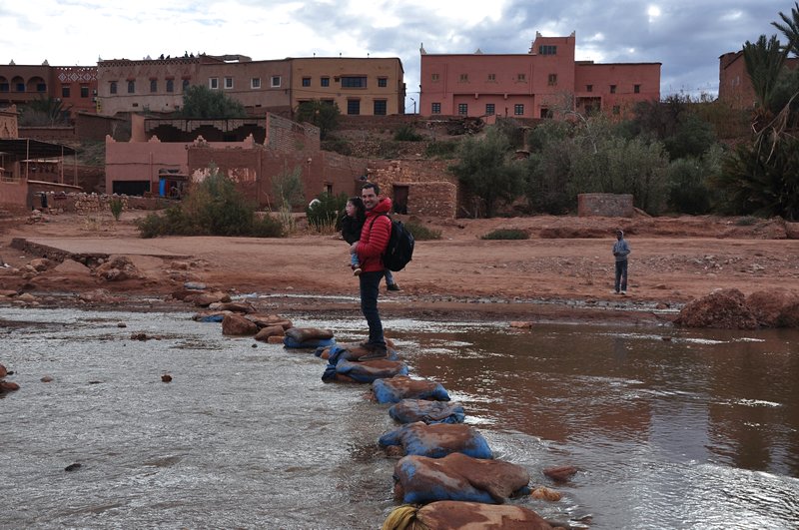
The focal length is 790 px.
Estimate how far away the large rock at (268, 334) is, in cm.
999.2
